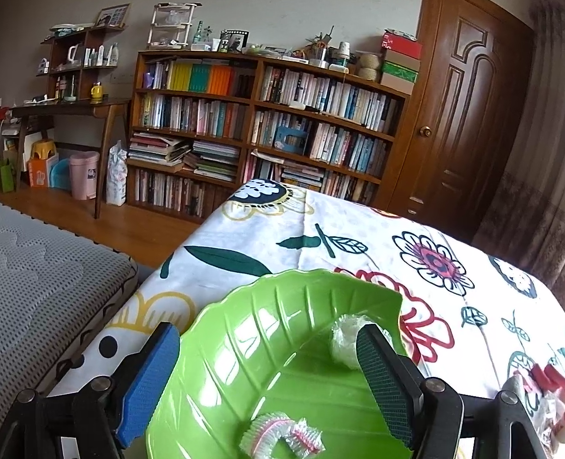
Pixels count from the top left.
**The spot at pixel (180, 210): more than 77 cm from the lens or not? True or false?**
True

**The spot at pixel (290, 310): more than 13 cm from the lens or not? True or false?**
True

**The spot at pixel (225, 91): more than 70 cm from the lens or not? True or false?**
True

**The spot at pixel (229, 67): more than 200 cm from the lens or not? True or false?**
False

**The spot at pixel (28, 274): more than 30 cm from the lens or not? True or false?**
True

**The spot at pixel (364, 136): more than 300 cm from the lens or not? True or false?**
False

